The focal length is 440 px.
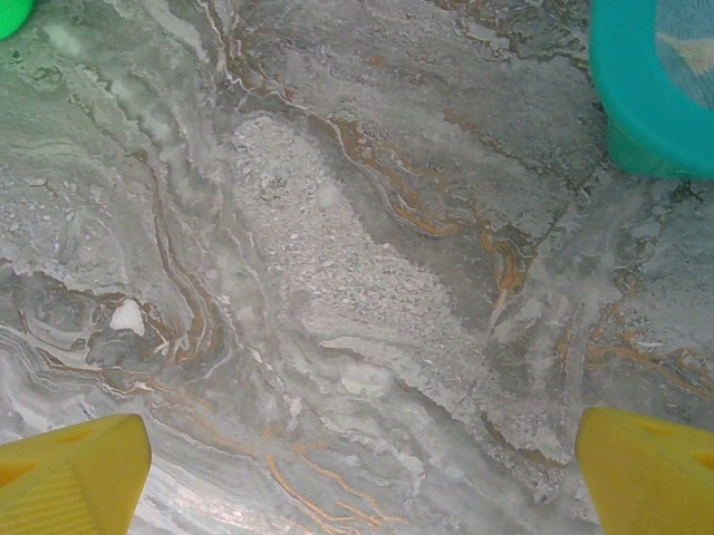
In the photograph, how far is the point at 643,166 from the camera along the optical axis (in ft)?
0.583

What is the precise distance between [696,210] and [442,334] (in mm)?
122

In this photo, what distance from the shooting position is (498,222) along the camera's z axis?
7.98 inches

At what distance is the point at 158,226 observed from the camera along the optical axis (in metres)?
0.237

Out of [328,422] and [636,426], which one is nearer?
[636,426]

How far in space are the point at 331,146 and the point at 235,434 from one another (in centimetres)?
15.2

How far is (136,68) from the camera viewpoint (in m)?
0.252

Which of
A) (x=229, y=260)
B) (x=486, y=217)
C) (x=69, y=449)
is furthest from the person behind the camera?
(x=229, y=260)

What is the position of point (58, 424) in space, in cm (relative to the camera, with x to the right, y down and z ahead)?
(-16.3, 8.5, 23.5)

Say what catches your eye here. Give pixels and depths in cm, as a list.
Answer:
- teal basket [647, 100]: 9.7 cm
- marble table [336, 280]: 21.4 cm

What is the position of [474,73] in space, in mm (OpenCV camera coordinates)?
(57, -96, 213)

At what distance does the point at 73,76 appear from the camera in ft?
0.852

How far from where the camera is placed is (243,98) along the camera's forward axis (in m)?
0.236

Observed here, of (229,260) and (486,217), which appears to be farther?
(229,260)

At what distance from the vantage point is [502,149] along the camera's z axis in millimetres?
206

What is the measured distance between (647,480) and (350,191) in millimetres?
171

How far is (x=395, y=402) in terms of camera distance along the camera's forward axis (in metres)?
0.202

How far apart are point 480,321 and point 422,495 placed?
0.083 meters
